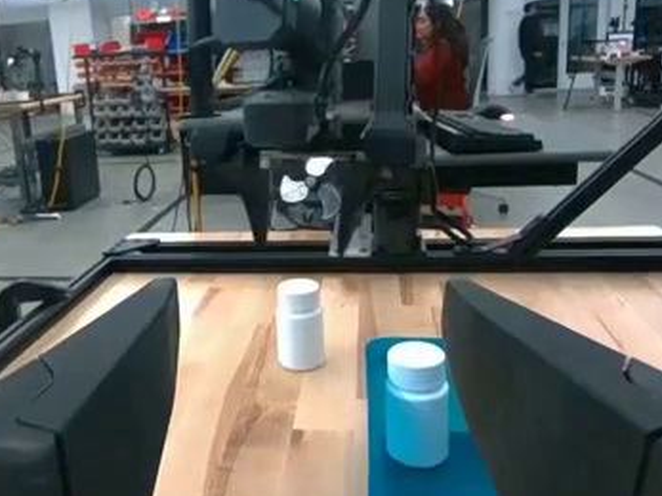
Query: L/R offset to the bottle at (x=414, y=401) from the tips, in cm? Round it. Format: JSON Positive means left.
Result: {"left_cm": -9}
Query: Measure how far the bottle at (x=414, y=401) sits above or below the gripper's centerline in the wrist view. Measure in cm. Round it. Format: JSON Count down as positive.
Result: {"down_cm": 19}
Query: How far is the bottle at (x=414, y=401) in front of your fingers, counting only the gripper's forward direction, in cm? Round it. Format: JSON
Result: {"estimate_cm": 21}
